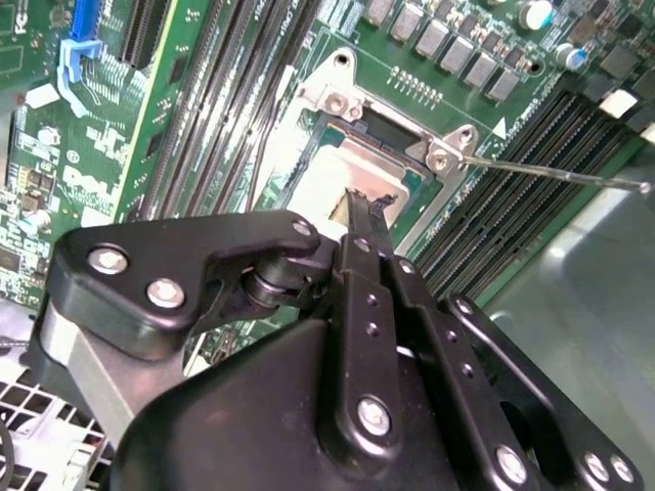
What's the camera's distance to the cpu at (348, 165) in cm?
16.0

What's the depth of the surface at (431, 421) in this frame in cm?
7.8

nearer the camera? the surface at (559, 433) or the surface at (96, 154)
surface at (559, 433)

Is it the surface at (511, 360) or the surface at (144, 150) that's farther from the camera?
surface at (144, 150)

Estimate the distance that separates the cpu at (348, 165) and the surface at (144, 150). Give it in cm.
7.6

